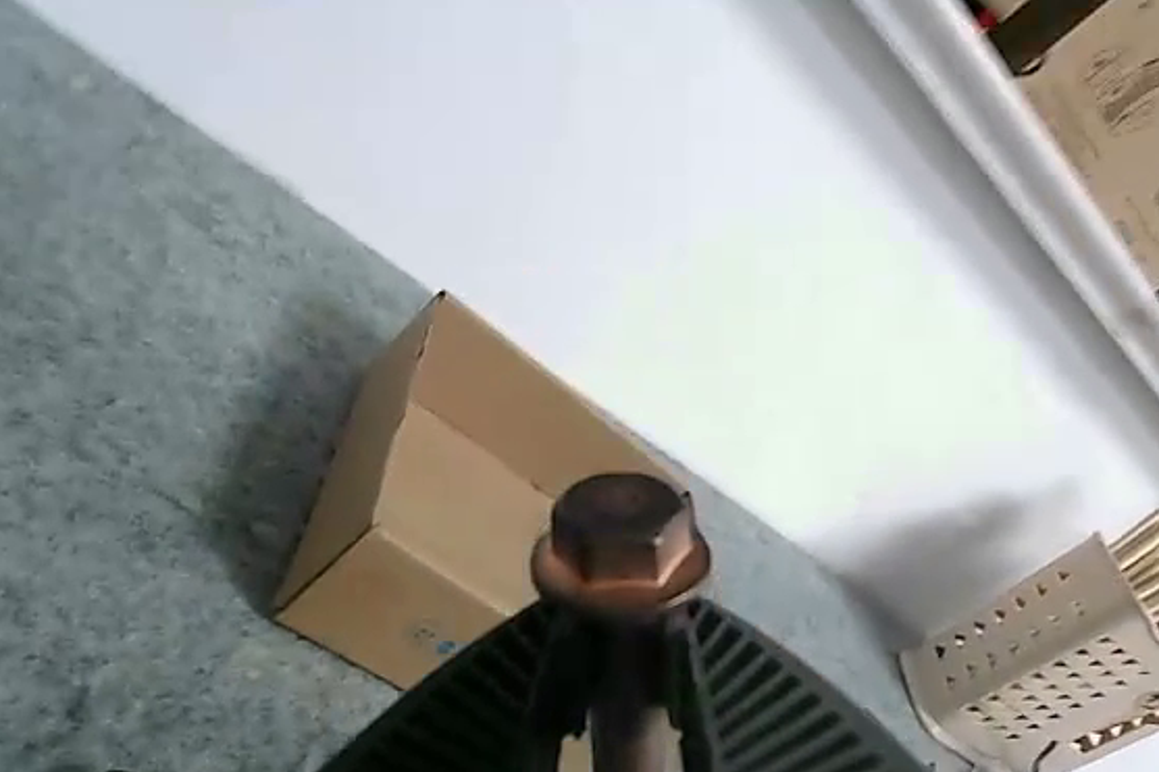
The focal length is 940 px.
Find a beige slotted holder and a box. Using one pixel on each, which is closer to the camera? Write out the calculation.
Beige slotted holder: at (1110, 646), depth ≈ 58.8 cm
Box: at (462, 438), depth ≈ 41.9 cm
Compare the depths: 41.9 < 58.8
Answer: box
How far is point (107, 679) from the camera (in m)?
0.237
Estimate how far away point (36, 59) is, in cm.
36.5
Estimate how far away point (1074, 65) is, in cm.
50.1
